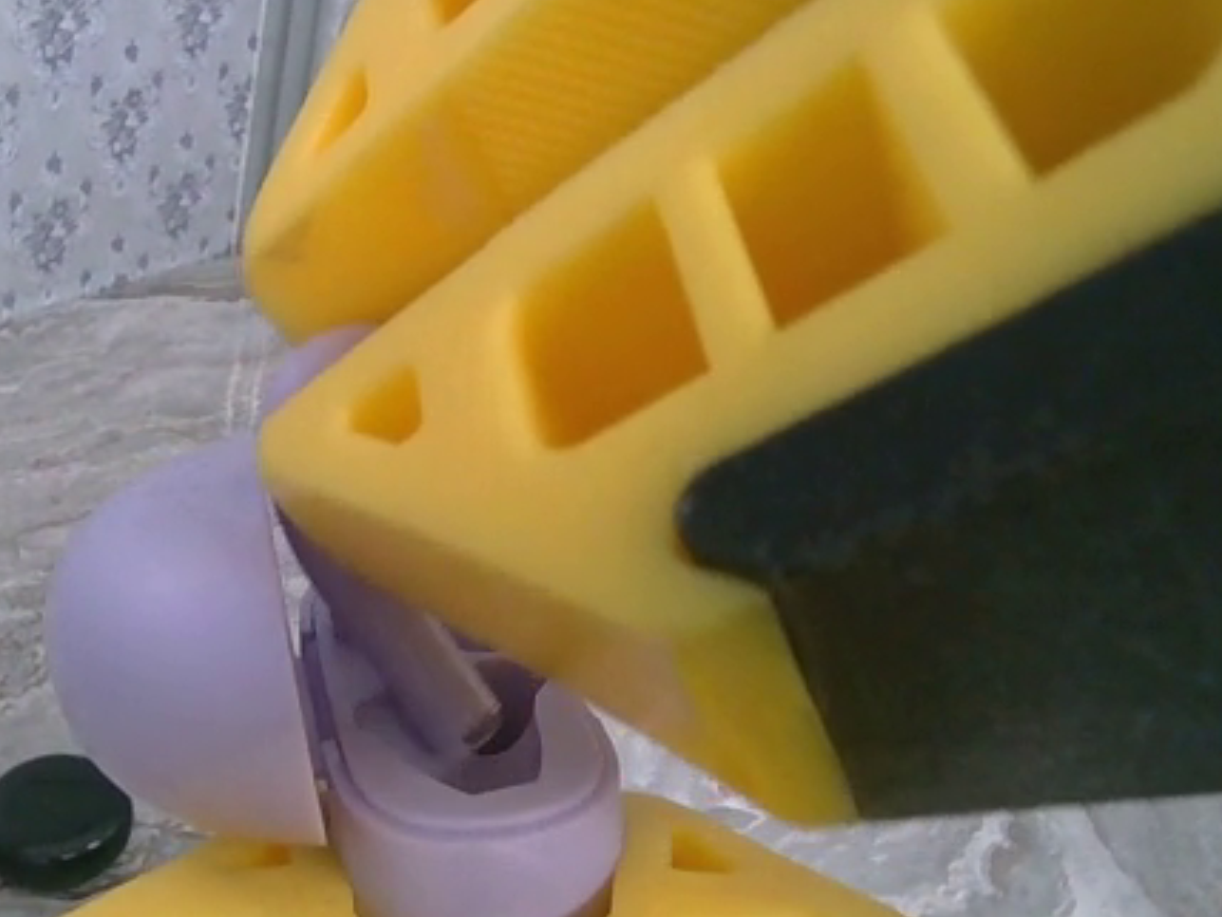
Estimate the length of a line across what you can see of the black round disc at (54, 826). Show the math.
True size ≈ 4.8 cm
Edges: (2, 774), (101, 873)
Apparent size = √((101 - 2)² + (873 - 774)²) = 140 px
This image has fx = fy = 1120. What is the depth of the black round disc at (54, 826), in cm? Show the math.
Depth = focal length × true size / apparent size = 1120 × 4.8 / 140 = 38.4 cm
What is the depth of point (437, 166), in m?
0.07
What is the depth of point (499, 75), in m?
0.07
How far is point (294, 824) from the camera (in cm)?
7.2
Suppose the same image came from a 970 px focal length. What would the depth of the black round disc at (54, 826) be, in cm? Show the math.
Depth = focal length × true size / apparent size = 970 × 4.8 / 140 = 33.3 cm
